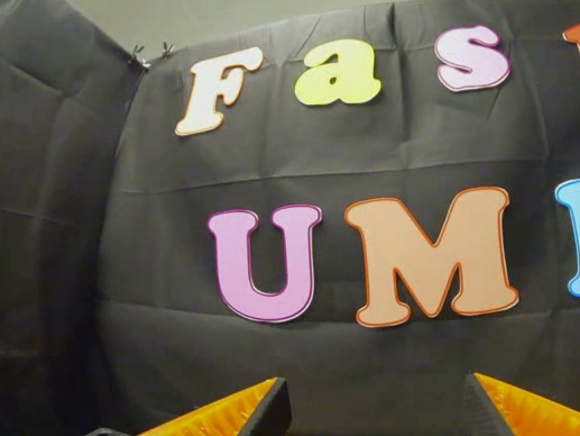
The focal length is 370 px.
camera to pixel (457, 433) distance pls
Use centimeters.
Its depth is about 55.9 cm.
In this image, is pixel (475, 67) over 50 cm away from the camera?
yes
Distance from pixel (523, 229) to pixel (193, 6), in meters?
Straight line: 2.549 m.
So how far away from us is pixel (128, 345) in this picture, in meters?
That's 0.900 m.
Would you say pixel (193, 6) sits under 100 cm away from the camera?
no
